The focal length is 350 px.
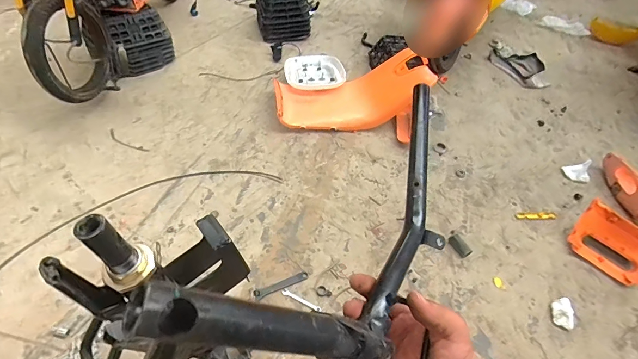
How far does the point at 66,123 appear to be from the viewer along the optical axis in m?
1.33

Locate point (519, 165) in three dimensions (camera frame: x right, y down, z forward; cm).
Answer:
(78.8, -5.7, 138.1)

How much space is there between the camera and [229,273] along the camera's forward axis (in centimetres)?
44.4

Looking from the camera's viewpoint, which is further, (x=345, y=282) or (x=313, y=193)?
(x=313, y=193)

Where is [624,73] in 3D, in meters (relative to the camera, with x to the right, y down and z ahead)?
(1.624, -0.562, 1.868)

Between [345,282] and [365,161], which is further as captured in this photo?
[365,161]

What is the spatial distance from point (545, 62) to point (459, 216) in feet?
4.13

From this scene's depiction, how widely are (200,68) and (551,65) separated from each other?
5.874ft

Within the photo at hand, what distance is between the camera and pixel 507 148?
1.42 m

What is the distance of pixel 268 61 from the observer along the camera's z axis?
171.4cm

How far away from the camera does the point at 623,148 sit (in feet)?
4.94

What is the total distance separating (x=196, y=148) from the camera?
4.272ft

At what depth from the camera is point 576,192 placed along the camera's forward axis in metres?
1.29

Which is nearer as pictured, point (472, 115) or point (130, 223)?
point (130, 223)

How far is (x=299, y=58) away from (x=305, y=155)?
65.5cm

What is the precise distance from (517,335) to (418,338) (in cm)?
77.6

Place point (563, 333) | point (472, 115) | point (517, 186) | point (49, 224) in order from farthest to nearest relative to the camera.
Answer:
point (472, 115)
point (517, 186)
point (49, 224)
point (563, 333)

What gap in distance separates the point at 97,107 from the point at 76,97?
12.5cm

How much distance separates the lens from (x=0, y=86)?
56.20 inches

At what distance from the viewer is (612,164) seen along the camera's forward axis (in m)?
1.32

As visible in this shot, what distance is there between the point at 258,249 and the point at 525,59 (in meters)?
1.78

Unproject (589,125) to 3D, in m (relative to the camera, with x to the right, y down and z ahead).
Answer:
(1.251, -0.250, 1.624)

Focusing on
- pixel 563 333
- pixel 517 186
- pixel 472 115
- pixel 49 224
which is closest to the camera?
pixel 563 333
